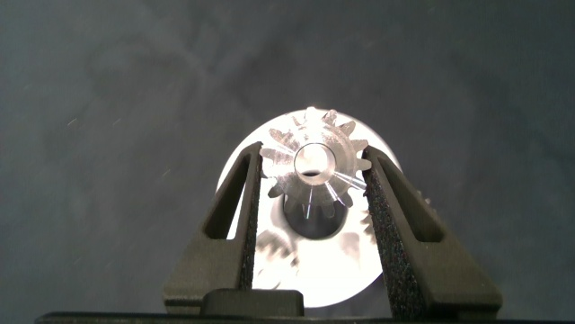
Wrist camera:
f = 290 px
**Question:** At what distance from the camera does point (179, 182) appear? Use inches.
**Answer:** Its depth is about 8.0in.

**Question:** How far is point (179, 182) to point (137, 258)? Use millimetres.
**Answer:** 58mm

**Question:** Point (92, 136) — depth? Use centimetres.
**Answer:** Looks like 19.7cm.

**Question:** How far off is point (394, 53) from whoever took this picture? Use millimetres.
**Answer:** About 234mm.

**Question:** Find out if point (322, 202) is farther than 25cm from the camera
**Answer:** no

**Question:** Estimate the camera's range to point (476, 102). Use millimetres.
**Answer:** That's 240mm.

